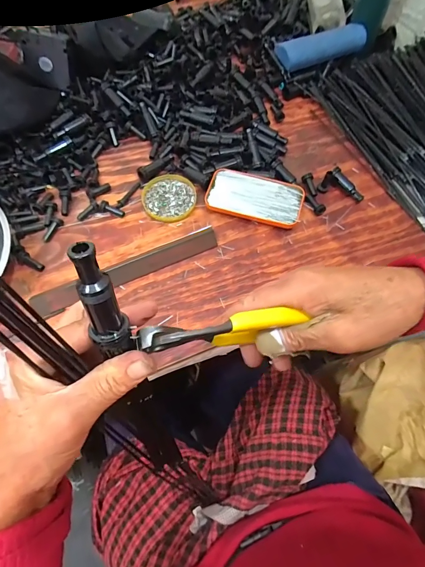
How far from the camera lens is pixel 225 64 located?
0.671 meters

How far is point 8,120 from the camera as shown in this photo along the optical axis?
54.1 centimetres

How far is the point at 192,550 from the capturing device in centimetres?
44.8

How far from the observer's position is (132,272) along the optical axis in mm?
488

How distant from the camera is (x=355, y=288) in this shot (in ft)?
0.743

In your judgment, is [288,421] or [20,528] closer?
[20,528]

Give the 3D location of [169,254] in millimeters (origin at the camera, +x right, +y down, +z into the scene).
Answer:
(-63, -42, 496)

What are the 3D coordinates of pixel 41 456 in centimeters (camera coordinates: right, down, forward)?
(-9.7, 9.8, 19.3)

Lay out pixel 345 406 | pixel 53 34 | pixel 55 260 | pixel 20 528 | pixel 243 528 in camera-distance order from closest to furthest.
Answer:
pixel 20 528, pixel 243 528, pixel 55 260, pixel 53 34, pixel 345 406

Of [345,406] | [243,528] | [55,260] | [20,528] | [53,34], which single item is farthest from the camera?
[345,406]

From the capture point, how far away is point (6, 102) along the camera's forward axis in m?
0.531

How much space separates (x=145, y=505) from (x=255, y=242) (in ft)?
1.398

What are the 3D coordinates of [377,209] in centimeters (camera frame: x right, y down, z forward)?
(26.1, -11.7, 53.9)

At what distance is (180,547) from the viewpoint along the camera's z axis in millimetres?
453

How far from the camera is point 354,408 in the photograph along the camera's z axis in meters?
0.757

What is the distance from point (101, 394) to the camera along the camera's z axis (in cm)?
20.6

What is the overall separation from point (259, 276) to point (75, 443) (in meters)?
0.340

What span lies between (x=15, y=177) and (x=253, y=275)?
1.347 feet

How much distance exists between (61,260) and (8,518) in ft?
1.172

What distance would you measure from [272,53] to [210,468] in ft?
2.499

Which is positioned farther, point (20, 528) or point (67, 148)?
point (67, 148)

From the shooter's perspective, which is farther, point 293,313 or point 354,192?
point 354,192

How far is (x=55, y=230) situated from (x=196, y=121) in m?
0.301
